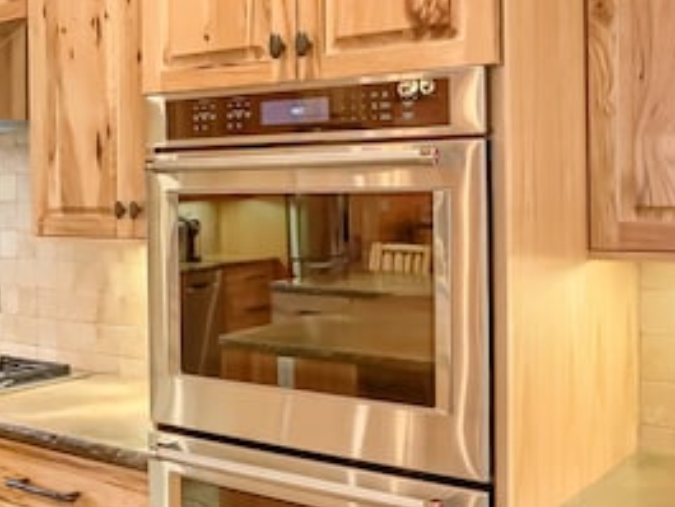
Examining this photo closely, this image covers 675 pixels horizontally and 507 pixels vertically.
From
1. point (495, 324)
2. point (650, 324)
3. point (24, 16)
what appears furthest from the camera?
point (24, 16)

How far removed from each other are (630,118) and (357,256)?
580mm

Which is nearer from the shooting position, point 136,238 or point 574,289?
point 574,289

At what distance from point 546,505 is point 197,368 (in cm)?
72

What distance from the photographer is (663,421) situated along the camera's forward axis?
85.1 inches

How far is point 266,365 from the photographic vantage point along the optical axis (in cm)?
189

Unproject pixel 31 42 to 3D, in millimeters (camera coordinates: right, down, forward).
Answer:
(-855, -591, 2585)

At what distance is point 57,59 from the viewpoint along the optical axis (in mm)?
2529

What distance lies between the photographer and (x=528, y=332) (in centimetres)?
169

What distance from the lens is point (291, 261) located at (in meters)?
1.83

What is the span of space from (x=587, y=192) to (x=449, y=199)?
383 millimetres

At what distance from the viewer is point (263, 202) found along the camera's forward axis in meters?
1.85

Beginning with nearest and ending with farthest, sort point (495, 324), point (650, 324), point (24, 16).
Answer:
point (495, 324) → point (650, 324) → point (24, 16)

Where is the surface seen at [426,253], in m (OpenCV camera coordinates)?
(0.15, 0.00, 1.68)

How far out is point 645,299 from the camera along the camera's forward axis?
85.1 inches

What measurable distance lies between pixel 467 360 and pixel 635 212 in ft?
1.56

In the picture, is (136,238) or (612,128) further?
(136,238)

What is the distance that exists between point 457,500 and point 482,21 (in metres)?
0.80

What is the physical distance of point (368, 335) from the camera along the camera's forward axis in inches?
69.8

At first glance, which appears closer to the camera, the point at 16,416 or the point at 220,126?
the point at 220,126

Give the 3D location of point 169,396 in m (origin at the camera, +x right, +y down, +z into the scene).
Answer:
(-0.36, 0.30, 2.02)

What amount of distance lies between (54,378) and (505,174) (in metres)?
1.78

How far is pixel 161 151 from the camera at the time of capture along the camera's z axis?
6.58ft
